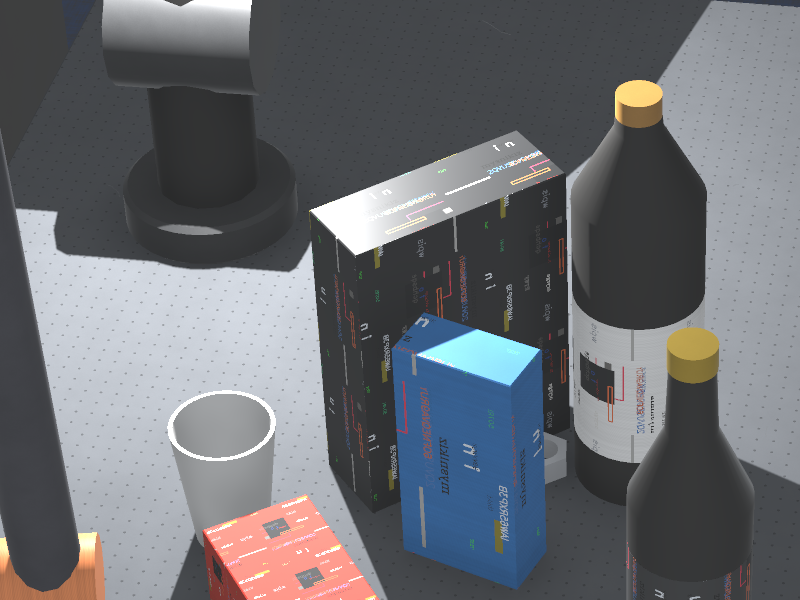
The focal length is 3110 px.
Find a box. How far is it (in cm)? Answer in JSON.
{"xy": [470, 449], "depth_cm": 200.3}
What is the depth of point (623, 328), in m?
2.024
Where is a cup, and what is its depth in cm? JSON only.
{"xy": [223, 456], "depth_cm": 211.3}
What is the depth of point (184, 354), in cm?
227.1
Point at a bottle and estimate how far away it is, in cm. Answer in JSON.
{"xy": [690, 491], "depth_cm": 181.2}
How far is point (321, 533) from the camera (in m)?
2.015
